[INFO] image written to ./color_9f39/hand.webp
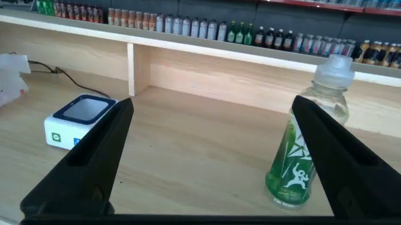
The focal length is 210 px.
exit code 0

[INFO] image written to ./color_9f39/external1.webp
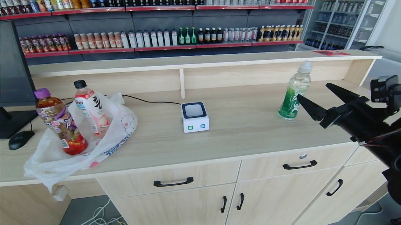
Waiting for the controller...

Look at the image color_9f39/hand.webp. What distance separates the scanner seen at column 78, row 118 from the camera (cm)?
around 36.2 centimetres
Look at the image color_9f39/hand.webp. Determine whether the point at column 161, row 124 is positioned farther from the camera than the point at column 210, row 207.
yes
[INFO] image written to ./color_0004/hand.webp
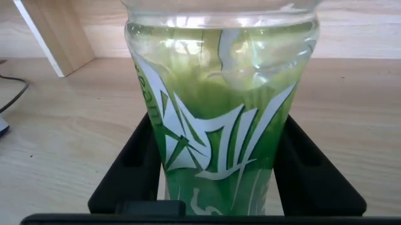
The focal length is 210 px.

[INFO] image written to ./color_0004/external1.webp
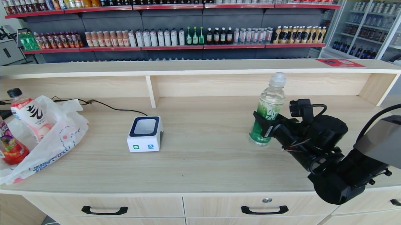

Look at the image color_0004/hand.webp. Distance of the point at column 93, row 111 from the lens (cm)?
around 30.5 centimetres
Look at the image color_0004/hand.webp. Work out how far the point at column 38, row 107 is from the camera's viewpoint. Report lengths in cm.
around 34.8 centimetres
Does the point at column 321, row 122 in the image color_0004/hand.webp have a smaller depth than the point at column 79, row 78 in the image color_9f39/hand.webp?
yes
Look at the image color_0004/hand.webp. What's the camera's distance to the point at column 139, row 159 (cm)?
around 8.8 centimetres
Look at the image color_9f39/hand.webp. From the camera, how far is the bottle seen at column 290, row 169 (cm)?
around 28.4 centimetres
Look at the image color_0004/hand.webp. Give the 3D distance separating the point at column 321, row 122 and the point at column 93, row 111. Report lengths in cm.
around 30.3 centimetres
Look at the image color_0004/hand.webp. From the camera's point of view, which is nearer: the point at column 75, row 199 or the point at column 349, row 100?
the point at column 75, row 199
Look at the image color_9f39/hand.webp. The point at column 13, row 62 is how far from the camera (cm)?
around 52.3 centimetres
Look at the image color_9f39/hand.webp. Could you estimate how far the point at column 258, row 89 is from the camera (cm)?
around 57.9 centimetres
